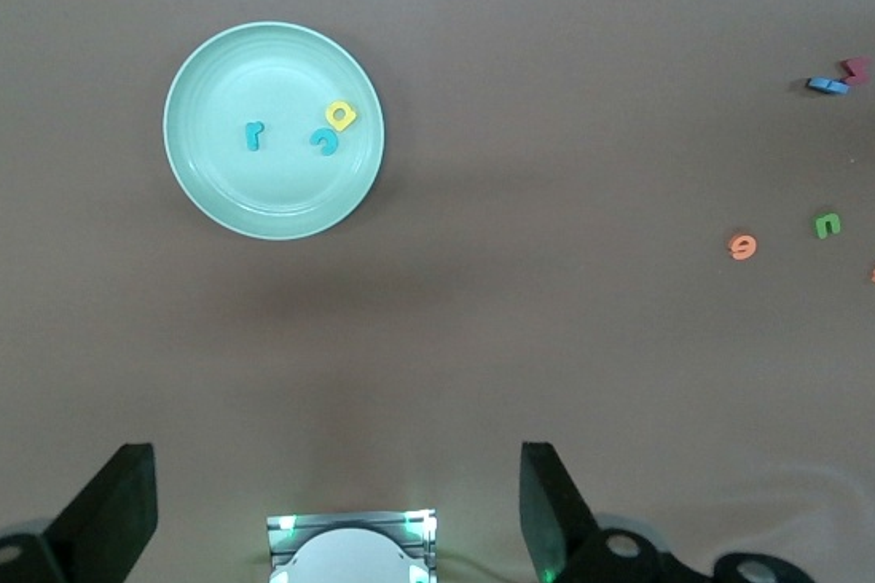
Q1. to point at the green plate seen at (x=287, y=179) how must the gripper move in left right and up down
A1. Left by 7.8 centimeters, then up by 6.5 centimeters.

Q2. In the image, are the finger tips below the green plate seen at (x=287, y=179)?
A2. Yes.

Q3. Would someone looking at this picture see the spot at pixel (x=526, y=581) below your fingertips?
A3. Yes.

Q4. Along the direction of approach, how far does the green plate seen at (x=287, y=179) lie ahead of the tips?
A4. About 43.3 centimeters.

